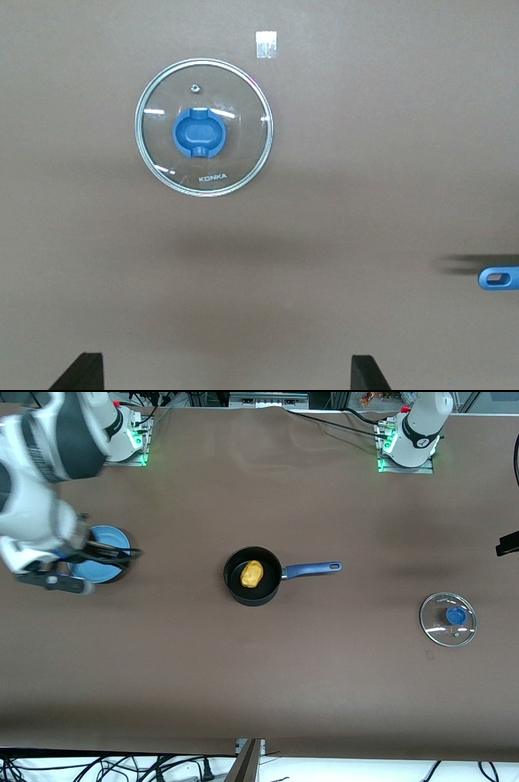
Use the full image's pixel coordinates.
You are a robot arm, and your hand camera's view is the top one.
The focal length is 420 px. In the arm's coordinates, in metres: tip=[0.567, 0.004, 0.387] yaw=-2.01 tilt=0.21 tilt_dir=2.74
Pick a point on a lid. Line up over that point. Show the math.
Lid: at (204, 127)
Going straight down, the gripper lands at: (244, 163)
Error right in the picture ≈ -0.043 m
Error up in the picture ≈ 0.053 m
Picture right, in the arm's axes = (cos(yaw), sin(yaw)) = (cos(-2.01), sin(-2.01)) = (-0.425, -0.905)
Picture up, in the arm's axes = (-sin(yaw), cos(yaw)) = (0.905, -0.425)
Move = error right × picture right + error up × picture up = -0.043 × (-0.425, -0.905) + 0.053 × (0.905, -0.425) = (0.066, 0.016) m
New position = tip + move = (0.567, 0.004) + (0.066, 0.016) = (0.633, 0.020) m
Distance to move = √(0.066² + 0.016²) = 0.068 m
Lined up already (within 0.02 m)? 0.068 ≥ 0.02, so no
